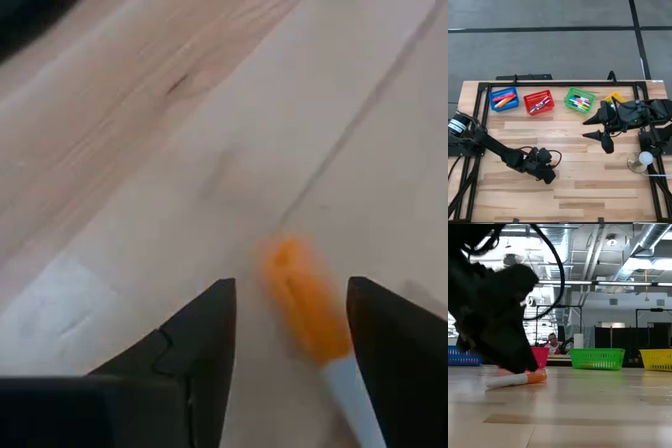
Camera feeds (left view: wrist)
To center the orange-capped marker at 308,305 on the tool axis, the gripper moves 5 millimeters to the right and 7 millimeters down.
